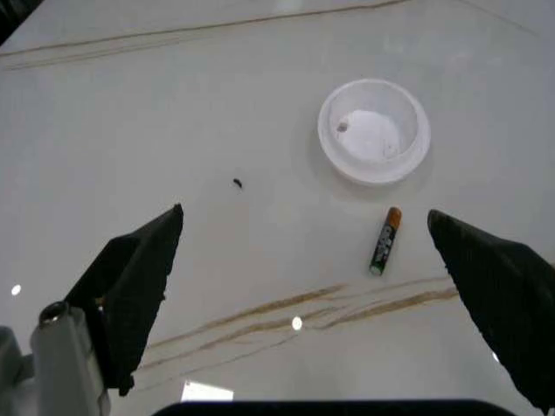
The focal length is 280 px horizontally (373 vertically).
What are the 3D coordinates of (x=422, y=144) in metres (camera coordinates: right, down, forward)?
(0.115, -0.038, 0.225)

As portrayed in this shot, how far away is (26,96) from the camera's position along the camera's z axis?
345mm

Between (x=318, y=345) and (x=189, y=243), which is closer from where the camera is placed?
(x=318, y=345)

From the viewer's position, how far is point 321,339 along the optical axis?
0.18m

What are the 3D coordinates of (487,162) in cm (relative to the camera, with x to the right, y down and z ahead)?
(16.2, -2.6, 21.9)

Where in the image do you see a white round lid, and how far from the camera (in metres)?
(374, 130), 0.245 metres

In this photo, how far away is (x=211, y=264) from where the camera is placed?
0.695ft

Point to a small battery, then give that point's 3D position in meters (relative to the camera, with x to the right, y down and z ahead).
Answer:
[384, 241], at (0.073, 0.017, 0.196)

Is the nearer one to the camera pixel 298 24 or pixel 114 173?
pixel 114 173

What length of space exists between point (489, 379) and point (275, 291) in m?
0.13

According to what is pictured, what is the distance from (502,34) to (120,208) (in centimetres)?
38.6

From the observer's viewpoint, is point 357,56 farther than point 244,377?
Yes

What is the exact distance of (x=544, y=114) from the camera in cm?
23.2

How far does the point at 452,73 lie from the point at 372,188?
130 millimetres

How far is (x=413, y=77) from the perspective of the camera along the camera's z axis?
271mm

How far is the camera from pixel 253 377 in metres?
0.17

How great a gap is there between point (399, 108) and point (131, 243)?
232mm

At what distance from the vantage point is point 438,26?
30.0 cm

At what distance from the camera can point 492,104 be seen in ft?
0.80
